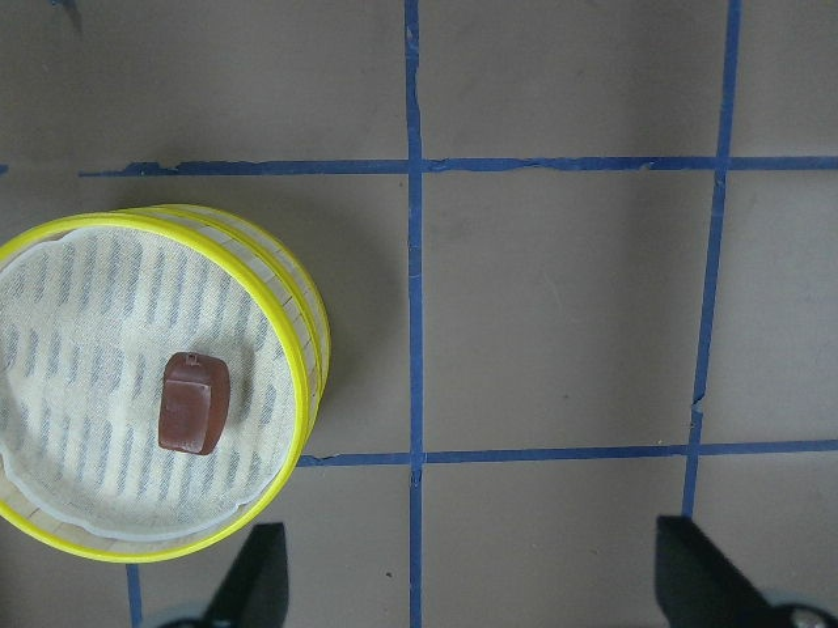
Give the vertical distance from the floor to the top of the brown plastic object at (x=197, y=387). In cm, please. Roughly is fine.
It reaches 11 cm.
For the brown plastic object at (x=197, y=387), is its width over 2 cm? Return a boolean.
True
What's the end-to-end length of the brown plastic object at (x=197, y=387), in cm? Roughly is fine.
close to 6 cm
